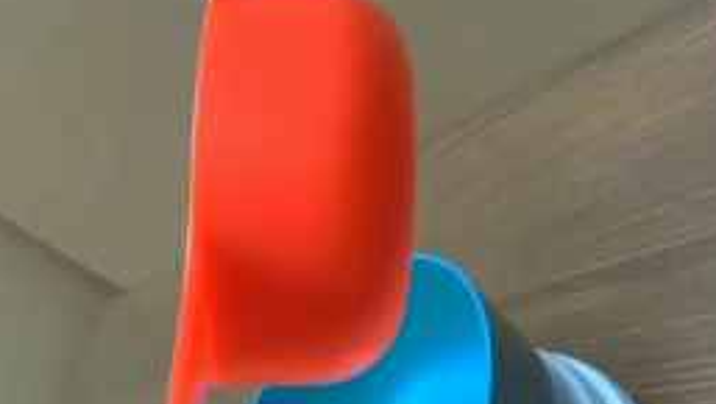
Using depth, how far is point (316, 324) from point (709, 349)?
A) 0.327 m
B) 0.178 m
A)
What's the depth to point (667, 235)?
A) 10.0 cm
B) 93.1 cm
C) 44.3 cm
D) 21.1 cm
C)
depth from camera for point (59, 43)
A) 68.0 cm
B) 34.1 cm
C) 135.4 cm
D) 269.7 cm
A)
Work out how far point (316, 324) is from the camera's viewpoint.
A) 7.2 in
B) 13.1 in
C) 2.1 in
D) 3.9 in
D)
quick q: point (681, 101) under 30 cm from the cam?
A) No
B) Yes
A)
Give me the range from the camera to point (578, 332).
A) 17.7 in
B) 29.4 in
A)
